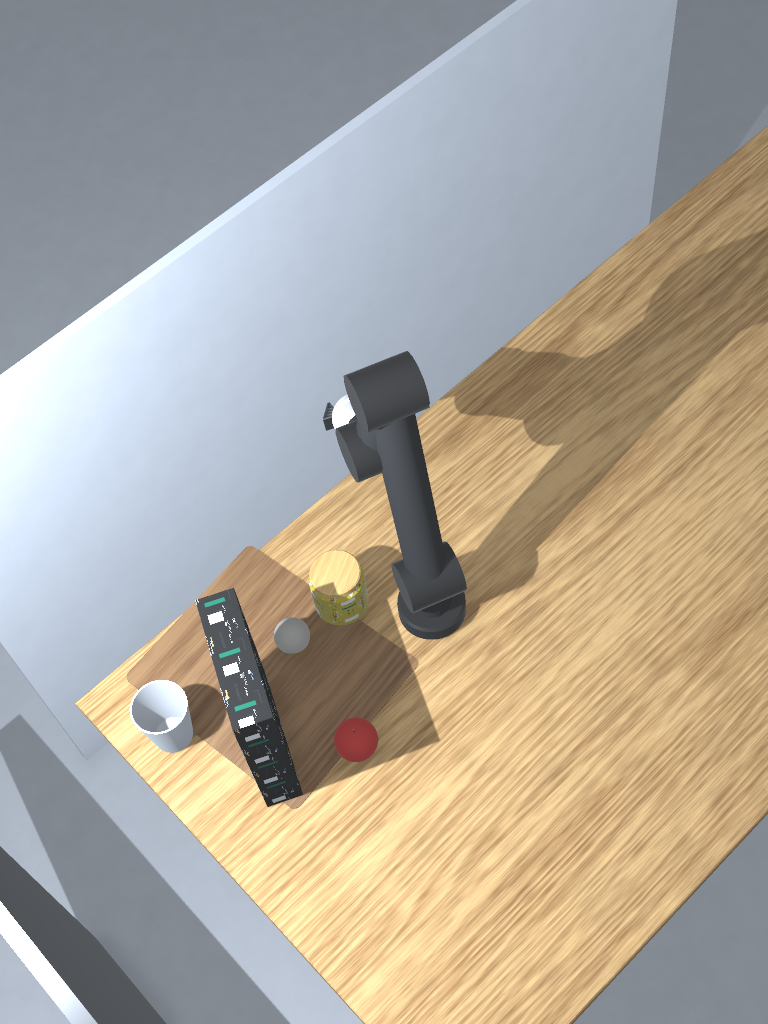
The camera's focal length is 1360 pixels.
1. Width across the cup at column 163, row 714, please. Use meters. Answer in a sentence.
The width of the cup at column 163, row 714 is 0.11 m.
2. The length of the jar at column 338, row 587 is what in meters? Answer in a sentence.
The length of the jar at column 338, row 587 is about 0.12 m.
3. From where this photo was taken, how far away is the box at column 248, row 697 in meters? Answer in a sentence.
Measured from the camera, the box at column 248, row 697 is 1.78 m away.
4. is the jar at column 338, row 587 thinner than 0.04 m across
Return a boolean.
false
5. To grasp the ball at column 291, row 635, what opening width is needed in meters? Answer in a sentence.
The width across the ball at column 291, row 635 works out to 0.05 m.
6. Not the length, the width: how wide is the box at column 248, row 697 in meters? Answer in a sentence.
In reality, the box at column 248, row 697 is 0.06 m wide.
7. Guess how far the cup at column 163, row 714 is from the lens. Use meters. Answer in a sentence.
Seen from the camera, the cup at column 163, row 714 lies at a depth of 2.09 m.
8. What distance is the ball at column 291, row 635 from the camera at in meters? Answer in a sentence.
From the lens, the ball at column 291, row 635 is about 2.10 m away.
